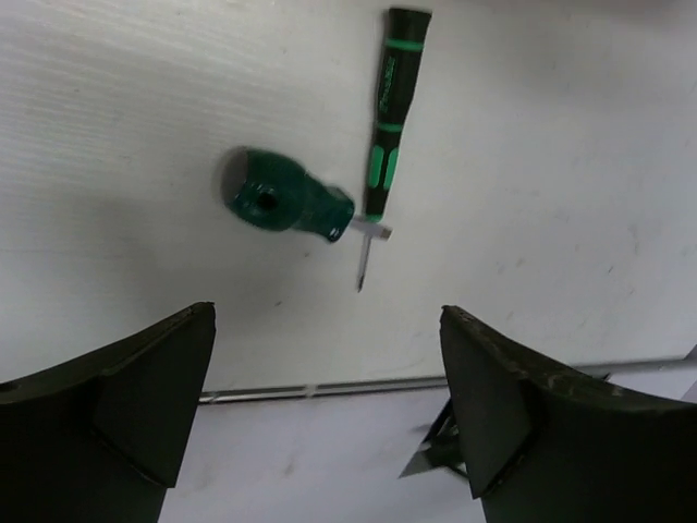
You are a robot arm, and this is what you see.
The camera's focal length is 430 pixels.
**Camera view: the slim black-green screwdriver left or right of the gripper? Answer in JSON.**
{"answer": "right"}

